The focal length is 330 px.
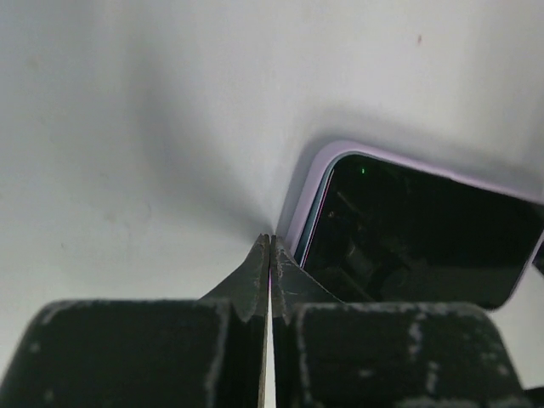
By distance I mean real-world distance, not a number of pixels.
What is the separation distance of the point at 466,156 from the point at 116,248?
169 millimetres

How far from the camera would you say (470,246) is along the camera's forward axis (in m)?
0.175

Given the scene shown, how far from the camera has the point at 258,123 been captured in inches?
5.20

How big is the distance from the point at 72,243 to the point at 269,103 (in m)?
0.095

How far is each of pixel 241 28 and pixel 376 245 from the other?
4.23 inches

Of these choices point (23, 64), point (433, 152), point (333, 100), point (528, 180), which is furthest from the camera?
point (528, 180)

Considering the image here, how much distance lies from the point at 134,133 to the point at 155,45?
3.2 centimetres

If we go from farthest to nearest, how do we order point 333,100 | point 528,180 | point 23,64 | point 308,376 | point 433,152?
1. point 528,180
2. point 433,152
3. point 333,100
4. point 23,64
5. point 308,376

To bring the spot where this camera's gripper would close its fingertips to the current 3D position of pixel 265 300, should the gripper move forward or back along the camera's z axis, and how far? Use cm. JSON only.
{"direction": "back", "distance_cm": 6.7}

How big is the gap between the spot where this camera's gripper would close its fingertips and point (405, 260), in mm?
68

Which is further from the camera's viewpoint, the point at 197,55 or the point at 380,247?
the point at 380,247

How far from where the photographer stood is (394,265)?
16.3 cm

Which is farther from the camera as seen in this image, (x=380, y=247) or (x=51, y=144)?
(x=380, y=247)

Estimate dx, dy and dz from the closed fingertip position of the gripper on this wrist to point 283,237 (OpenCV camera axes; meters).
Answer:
(0.006, -0.003, 0.004)

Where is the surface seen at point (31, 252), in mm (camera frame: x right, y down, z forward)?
(-94, 17, 127)

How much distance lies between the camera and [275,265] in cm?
10.8

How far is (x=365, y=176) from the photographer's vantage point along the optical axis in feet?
0.466

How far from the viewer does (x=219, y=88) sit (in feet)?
0.405

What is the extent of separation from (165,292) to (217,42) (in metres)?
0.105

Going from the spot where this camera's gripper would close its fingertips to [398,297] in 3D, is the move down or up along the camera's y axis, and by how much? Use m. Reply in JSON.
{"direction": "down", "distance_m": 0.030}

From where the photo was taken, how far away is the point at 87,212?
12.7 cm

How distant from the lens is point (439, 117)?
153 mm

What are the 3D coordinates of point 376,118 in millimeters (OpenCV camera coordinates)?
(45, -39, 145)

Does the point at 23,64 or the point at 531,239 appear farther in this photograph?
the point at 531,239

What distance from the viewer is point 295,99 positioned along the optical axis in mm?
132

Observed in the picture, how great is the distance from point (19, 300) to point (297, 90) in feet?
0.457

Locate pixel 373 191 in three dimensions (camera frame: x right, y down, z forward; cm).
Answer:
(4.3, -0.7, 14.5)
